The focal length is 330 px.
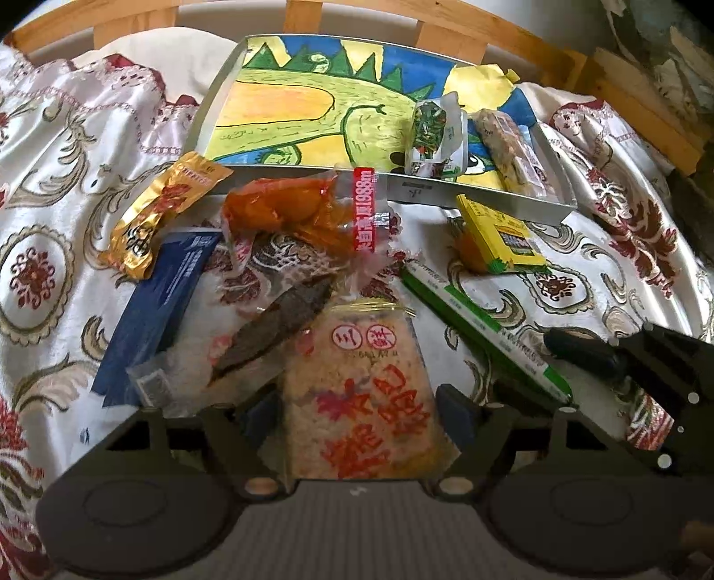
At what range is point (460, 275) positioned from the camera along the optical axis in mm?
225

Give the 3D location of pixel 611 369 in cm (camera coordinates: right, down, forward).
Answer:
(13.6, 3.2, 13.9)

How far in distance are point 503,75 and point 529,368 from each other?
400mm

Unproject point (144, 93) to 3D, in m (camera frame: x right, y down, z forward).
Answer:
(-0.213, -0.215, 0.221)

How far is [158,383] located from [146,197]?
0.436ft

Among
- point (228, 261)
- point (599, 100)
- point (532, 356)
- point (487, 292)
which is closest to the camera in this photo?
point (532, 356)

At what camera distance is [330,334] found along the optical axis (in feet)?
0.53

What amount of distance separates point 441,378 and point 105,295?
8.23 inches

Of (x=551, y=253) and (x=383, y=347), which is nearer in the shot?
(x=383, y=347)

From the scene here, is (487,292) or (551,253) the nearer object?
(487,292)

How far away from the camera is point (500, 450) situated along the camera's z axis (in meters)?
0.07

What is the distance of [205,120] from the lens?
24.0cm

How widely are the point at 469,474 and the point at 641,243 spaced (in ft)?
1.15

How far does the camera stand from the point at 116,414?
0.12 metres

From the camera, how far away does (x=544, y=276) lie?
24.5 centimetres

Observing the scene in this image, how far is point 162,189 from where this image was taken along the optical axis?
0.19 metres

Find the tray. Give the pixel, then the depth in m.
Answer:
(513, 201), 0.247 m

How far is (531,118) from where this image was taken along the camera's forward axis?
0.31 m
